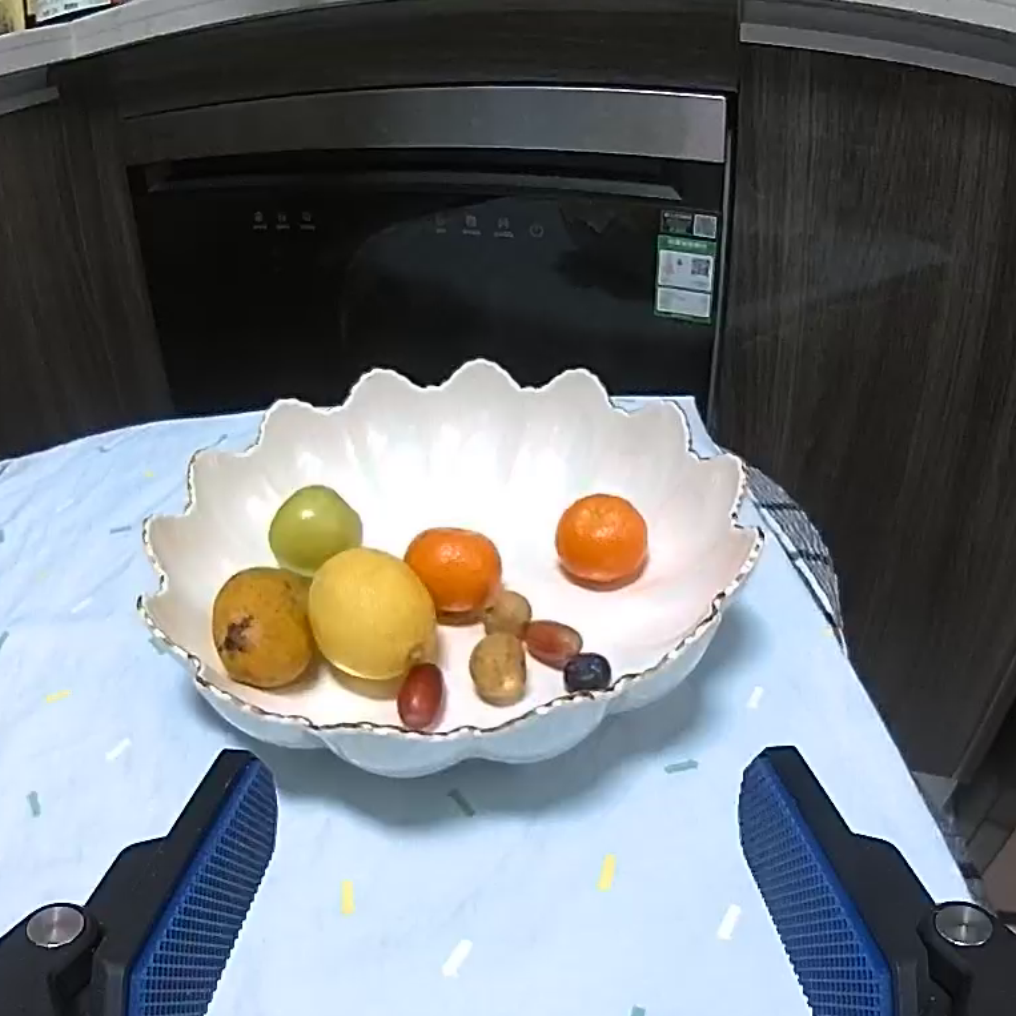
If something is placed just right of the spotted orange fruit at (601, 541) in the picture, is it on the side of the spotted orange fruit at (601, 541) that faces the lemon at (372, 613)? No
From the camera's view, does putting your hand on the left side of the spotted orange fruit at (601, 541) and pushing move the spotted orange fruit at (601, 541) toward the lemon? No
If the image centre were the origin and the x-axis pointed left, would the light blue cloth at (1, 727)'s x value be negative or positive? Positive
